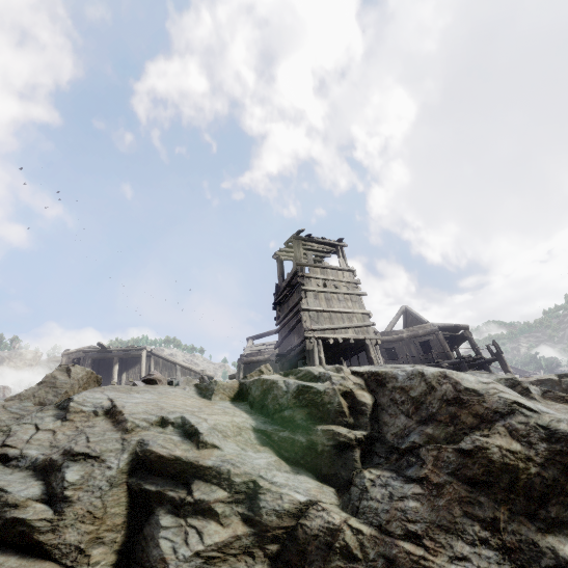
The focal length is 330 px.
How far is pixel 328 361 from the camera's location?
58.5 feet

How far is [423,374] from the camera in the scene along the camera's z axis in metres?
5.18

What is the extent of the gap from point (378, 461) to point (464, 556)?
4.65ft

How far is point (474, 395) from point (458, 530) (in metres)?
1.72

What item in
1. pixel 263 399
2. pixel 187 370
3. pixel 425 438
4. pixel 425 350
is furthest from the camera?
pixel 187 370

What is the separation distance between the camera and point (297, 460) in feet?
16.3

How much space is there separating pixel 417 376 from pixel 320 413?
1.66m

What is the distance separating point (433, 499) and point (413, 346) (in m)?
20.6

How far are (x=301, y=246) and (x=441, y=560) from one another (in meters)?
14.3

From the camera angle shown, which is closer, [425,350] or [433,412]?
[433,412]

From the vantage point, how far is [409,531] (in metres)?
3.68

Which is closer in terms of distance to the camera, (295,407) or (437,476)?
(437,476)

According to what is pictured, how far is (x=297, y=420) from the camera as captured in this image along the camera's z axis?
17.7ft

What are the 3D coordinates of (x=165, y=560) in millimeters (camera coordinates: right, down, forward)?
(-1248, 2940, 3434)

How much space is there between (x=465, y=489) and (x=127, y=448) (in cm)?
429

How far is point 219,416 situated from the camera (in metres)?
5.21

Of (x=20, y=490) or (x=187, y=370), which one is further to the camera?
(x=187, y=370)

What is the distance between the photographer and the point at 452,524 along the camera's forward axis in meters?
3.66

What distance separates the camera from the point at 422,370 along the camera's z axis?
17.2ft

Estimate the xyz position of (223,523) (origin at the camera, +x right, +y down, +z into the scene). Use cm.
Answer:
(-71, 285, 384)

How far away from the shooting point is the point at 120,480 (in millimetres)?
4109

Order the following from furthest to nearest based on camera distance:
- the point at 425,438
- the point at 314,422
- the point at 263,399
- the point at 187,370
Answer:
the point at 187,370 → the point at 263,399 → the point at 314,422 → the point at 425,438

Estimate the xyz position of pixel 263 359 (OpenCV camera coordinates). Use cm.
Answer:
(-150, 572, 2423)
